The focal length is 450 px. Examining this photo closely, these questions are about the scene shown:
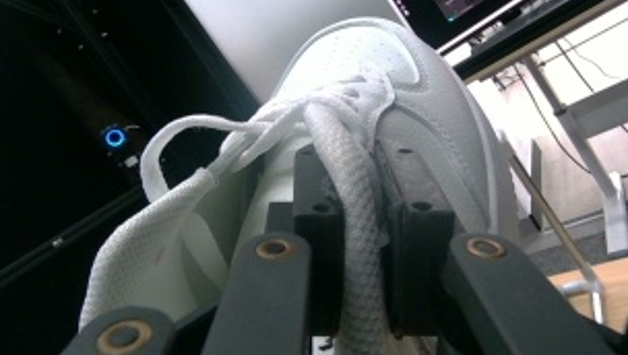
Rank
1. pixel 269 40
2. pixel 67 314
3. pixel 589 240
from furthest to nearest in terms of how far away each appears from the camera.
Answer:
1. pixel 269 40
2. pixel 589 240
3. pixel 67 314

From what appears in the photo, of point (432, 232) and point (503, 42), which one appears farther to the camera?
point (503, 42)

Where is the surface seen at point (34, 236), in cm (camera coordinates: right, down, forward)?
(-80.6, 16.8, 130.0)

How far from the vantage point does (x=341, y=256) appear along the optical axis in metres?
0.086

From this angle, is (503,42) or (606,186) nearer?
(503,42)

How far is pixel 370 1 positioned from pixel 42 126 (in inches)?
47.66

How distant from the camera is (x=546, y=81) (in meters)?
1.528

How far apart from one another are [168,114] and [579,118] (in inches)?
59.70

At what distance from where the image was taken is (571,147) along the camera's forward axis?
1.784m

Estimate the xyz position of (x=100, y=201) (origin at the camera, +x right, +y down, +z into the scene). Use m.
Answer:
(-0.700, 0.076, 1.475)

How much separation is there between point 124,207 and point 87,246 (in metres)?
0.172

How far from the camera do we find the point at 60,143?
1.449 meters

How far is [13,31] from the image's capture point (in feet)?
4.798

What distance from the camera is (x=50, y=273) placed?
1.292 meters

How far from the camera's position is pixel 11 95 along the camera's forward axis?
1392 mm

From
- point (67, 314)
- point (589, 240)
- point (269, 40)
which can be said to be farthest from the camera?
point (269, 40)

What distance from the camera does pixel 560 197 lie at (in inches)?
73.51

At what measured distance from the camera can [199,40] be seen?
169.7cm

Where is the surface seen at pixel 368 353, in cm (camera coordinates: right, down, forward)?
(1.0, 3.2, 8.4)

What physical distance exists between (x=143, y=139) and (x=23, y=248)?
540 millimetres

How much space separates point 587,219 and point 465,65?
966mm

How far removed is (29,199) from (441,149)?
147.5 centimetres

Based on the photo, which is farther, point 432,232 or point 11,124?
point 11,124
